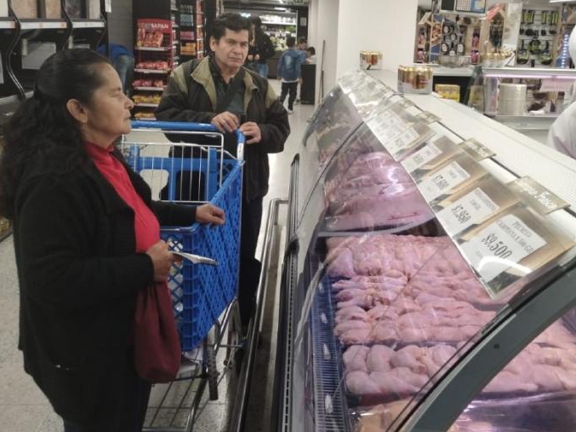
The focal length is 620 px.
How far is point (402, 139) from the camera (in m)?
1.822
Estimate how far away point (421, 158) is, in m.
1.539
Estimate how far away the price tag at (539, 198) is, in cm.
102.1
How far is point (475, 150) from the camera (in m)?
1.396
